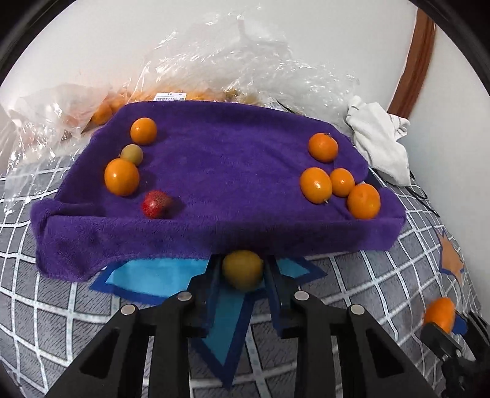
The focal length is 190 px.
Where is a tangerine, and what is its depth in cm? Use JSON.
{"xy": [315, 184], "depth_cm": 16.6}
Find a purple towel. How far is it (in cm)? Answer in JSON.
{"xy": [232, 163], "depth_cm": 19.6}
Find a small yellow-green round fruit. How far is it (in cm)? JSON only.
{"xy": [242, 265], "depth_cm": 10.8}
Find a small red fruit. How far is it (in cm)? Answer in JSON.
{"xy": [157, 202], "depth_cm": 12.6}
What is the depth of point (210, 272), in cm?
9.9
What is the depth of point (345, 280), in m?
0.14
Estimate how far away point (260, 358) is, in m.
0.09
